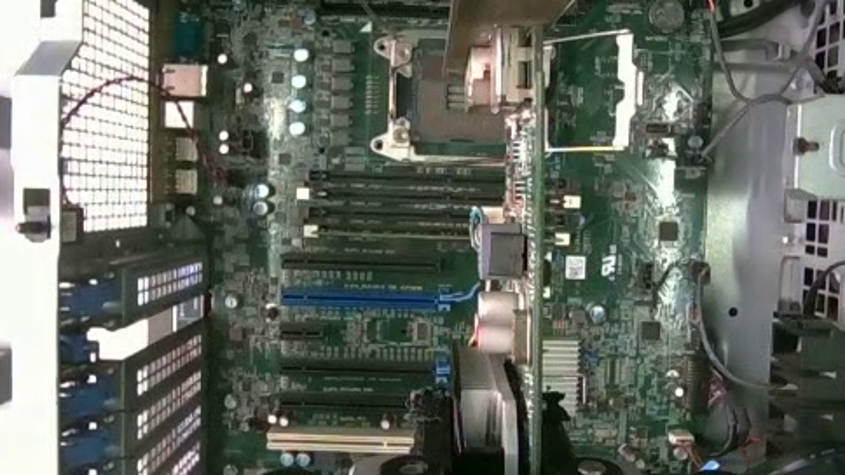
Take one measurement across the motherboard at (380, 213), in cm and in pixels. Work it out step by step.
True span: about 29.4 cm
Endpoints: (185, 210), (702, 219)
Span in the image = sqrt((702 - 185)^2 + (219 - 210)^2) = 517 px
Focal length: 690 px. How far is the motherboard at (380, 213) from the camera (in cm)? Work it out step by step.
Depth = focal length * true span / span in the image = 690 * 29.4 / 517 = 39.2 cm
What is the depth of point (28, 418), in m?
0.247
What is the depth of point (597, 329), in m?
0.398
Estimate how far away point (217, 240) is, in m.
0.395
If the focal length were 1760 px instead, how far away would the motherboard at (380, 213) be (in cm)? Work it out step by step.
Depth = focal length * true span / span in the image = 1760 * 29.4 / 517 = 100.1 cm
